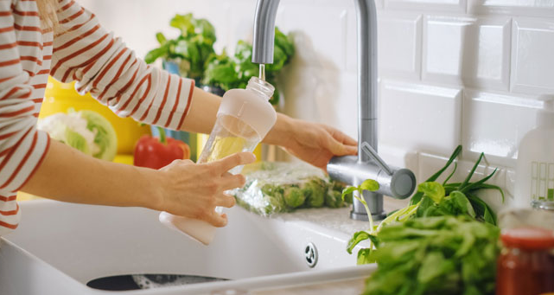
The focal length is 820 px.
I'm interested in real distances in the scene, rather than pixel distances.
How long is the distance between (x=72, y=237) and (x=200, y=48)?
564 millimetres

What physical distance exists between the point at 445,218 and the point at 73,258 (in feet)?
2.62

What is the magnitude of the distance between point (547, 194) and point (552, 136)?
0.07 meters

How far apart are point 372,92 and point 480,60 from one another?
175 millimetres

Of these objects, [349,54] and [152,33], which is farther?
[152,33]

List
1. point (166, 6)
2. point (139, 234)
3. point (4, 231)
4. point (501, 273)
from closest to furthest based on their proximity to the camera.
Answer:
point (501, 273)
point (4, 231)
point (139, 234)
point (166, 6)

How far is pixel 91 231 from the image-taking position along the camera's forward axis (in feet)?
4.59

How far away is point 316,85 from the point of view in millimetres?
1590

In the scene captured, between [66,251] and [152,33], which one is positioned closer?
[66,251]

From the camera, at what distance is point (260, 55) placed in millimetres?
1144

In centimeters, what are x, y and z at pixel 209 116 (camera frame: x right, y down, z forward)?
(-11, -5, 130)

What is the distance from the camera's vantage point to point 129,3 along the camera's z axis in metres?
2.32

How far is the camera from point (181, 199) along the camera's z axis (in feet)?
3.27

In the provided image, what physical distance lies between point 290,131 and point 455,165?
284 mm

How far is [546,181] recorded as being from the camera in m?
1.06

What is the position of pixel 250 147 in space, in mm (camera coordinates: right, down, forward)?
(-38, 0, 1149)

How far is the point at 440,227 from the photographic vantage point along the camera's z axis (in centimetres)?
75

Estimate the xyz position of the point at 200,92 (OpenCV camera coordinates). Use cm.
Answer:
(-12, -9, 130)

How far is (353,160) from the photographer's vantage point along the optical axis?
52.1 inches

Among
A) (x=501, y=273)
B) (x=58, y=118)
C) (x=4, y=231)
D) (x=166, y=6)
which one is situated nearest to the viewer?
(x=501, y=273)

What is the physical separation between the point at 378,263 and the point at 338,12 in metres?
0.84

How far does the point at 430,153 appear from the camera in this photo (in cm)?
132

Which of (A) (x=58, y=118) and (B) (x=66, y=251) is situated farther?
(A) (x=58, y=118)
